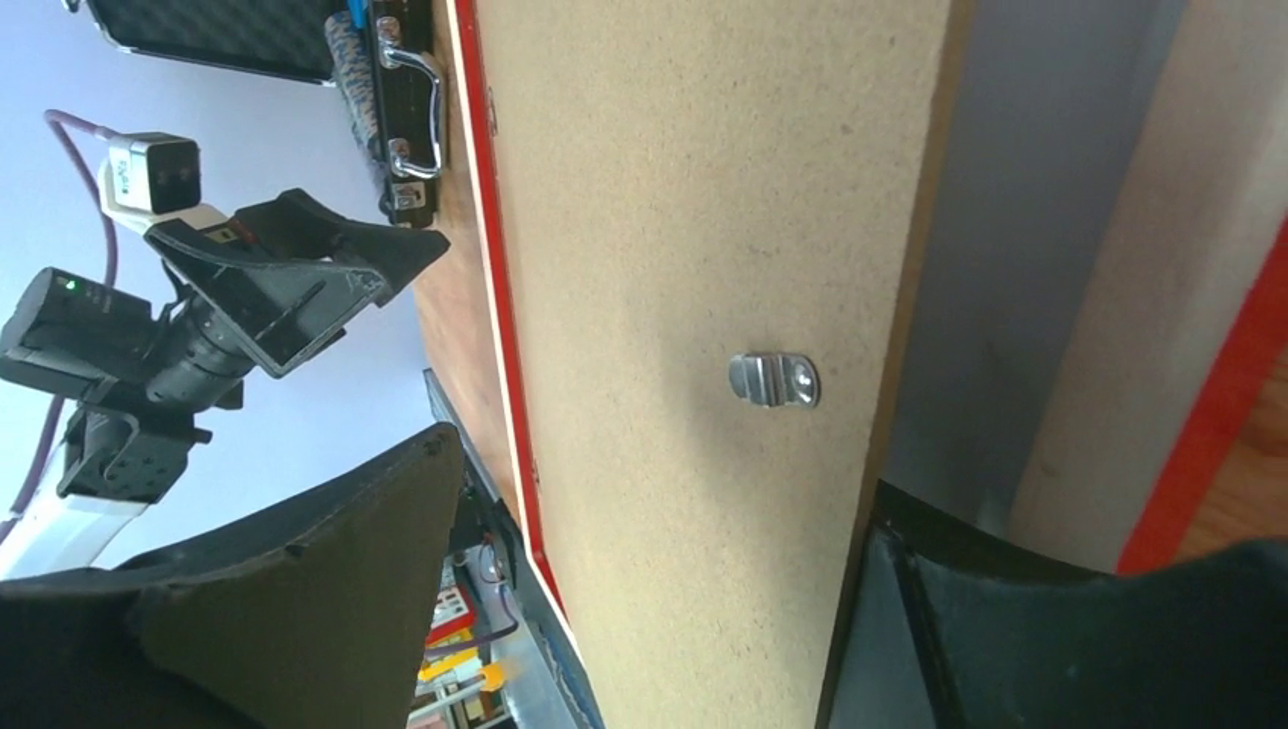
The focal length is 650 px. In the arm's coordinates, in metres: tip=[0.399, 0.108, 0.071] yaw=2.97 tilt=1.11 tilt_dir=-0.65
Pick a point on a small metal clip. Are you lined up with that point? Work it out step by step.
Small metal clip: pixel (770, 378)
Going straight down, the gripper lands at: (792, 385)
Offset right in the image ≈ 0.033 m, after correcting for the viewing angle (in raw pixels, the point is left of the landing spot)
Offset up in the image ≈ 0.026 m
Image right, in the arm's axes = (cos(yaw), sin(yaw)) = (cos(2.97), sin(2.97)) = (-0.985, 0.171)
Image up, in the arm's axes = (-sin(yaw), cos(yaw)) = (-0.171, -0.985)
Move = offset right × image right + offset up × image up = 0.033 × (-0.985, 0.171) + 0.026 × (-0.171, -0.985) = (-0.037, -0.020) m
Goal = tip + move = (0.399, 0.108) + (-0.037, -0.020) = (0.362, 0.088) m
Distance to move = √((-0.037)² + (-0.020)²) = 0.042 m
Lined up (within 0.02 m)? 0.042 ≥ 0.02, so no
